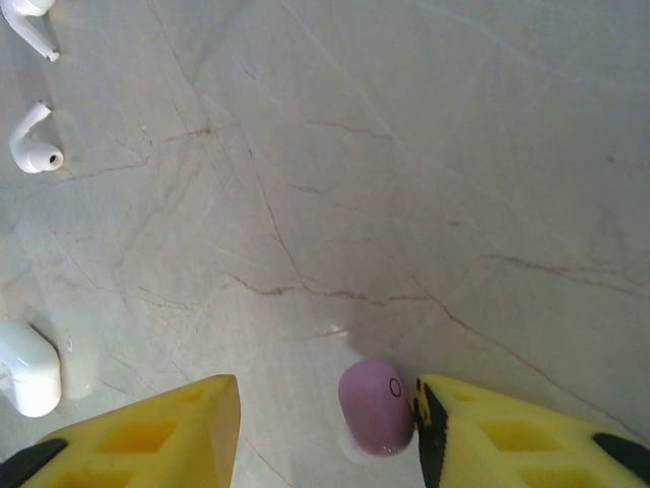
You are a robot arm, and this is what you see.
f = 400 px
the lilac earbud at (373, 395) physical width - 1.6cm
